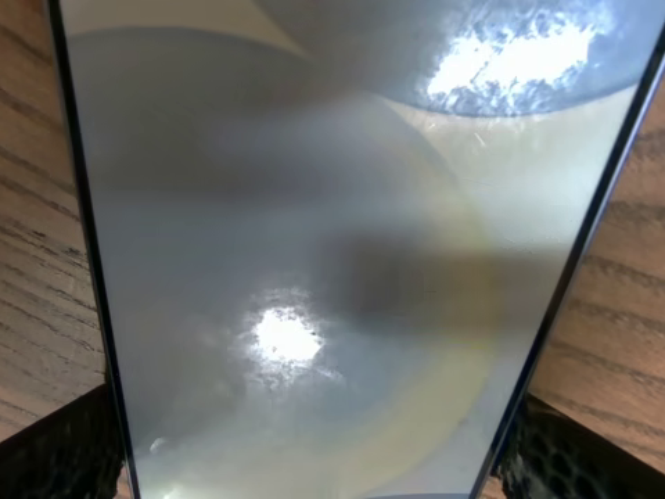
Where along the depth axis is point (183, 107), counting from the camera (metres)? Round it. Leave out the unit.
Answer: 0.06
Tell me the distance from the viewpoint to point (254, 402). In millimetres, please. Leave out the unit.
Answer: 84
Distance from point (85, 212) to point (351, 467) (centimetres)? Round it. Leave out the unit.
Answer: 7
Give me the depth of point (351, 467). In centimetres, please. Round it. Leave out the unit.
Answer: 9
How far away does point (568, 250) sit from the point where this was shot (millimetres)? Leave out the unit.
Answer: 75
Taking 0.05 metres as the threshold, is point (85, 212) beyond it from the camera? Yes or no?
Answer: Yes
